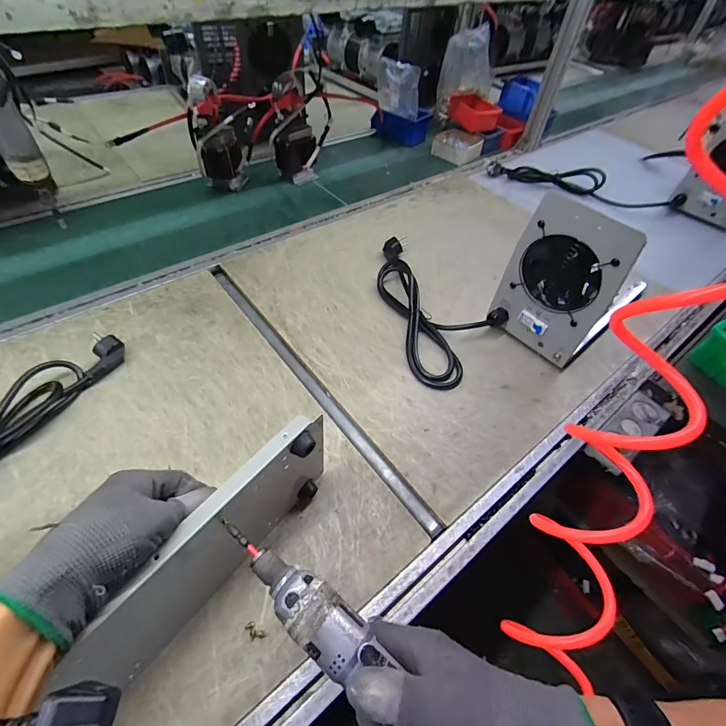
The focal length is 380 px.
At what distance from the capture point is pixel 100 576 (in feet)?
0.807

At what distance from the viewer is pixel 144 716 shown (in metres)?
0.338

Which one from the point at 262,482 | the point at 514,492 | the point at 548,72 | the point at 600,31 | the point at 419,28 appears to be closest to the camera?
the point at 262,482

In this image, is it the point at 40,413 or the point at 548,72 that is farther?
the point at 548,72

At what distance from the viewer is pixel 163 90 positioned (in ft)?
4.179

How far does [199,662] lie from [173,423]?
0.895 ft

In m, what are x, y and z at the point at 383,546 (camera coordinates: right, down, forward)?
(0.023, 0.208, 0.436)

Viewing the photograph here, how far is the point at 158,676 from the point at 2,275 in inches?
28.09

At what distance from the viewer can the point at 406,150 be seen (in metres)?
1.120

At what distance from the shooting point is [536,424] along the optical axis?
549mm

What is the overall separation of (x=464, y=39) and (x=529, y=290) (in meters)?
1.022

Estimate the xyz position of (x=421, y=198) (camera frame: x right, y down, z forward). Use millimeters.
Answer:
(145, -409, 954)

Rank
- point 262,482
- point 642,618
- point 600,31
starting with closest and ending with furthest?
point 262,482 → point 642,618 → point 600,31

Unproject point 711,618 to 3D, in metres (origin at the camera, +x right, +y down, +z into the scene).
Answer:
(0.678, 0.497, 0.748)

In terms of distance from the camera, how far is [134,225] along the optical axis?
797mm

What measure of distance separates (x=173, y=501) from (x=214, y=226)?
0.665 m

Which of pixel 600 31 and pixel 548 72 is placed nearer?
pixel 548 72

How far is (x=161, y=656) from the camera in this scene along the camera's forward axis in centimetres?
36.4

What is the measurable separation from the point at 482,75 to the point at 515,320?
0.999m

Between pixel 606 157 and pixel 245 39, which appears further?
pixel 606 157

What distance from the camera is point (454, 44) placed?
113.8 cm

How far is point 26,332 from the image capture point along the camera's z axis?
0.605 metres

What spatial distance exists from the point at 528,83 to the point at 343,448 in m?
1.316
